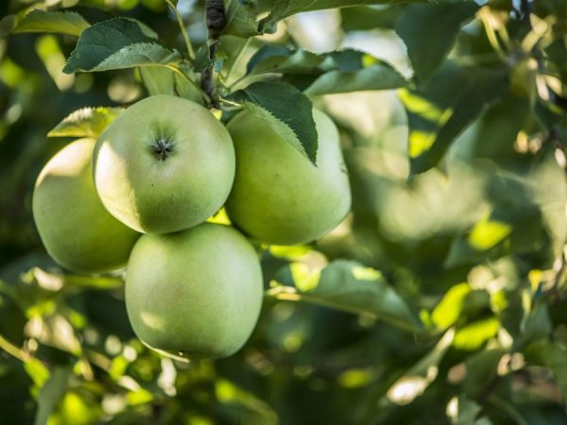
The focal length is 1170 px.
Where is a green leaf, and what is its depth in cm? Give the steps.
Location: (328, 70)
Endpoints: (250, 60), (405, 81)
Span in pixels = sqrt((405 - 250)^2 + (81 - 60)^2) = 156 px
Real span: about 9.0 cm
Depth = focal length * real span / span in pixels = 1170 * 9.0 / 156 = 67.5 cm
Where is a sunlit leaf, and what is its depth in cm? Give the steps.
Location: (85, 122)
Endpoints: (47, 134), (122, 110)
Span in pixels = sqrt((122 - 47)^2 + (134 - 110)^2) = 79 px
Real span: about 4.4 cm
Depth = focal length * real span / span in pixels = 1170 * 4.4 / 79 = 65.2 cm
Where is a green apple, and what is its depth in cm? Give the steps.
Location: (164, 164)
Endpoints: (98, 193), (229, 138)
Span in pixels = sqrt((229 - 98)^2 + (193 - 138)^2) = 142 px
Real span: about 7.1 cm
Depth = focal length * real span / span in pixels = 1170 * 7.1 / 142 = 58.5 cm
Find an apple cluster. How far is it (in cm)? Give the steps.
Location: (174, 209)
Endpoints: (38, 229), (350, 197)
Span in pixels = sqrt((350 - 38)^2 + (229 - 197)^2) = 314 px
Real span: about 16.6 cm
Depth = focal length * real span / span in pixels = 1170 * 16.6 / 314 = 61.9 cm
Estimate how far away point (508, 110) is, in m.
0.887
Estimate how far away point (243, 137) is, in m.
0.636
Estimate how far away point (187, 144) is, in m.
0.587
